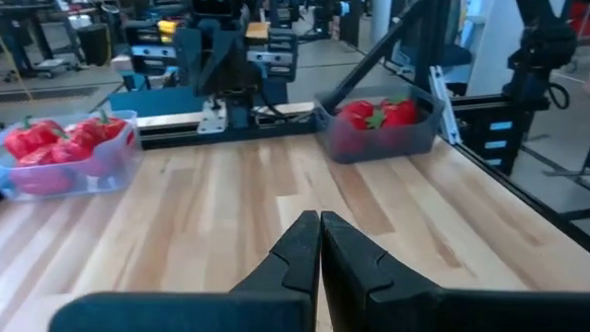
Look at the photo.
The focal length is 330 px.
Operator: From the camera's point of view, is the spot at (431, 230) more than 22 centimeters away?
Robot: Yes.
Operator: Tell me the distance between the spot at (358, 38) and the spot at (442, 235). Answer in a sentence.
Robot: I get 473.0 centimeters.
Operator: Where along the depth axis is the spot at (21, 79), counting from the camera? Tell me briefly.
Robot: Close to 444.8 centimeters.
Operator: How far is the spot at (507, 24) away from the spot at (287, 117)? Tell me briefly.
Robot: ~257.9 centimeters
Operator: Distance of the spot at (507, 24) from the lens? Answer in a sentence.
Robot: The camera is 244.1 centimeters from the spot at (507, 24).
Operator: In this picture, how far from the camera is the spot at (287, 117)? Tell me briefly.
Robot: Approximately 64.9 centimeters.
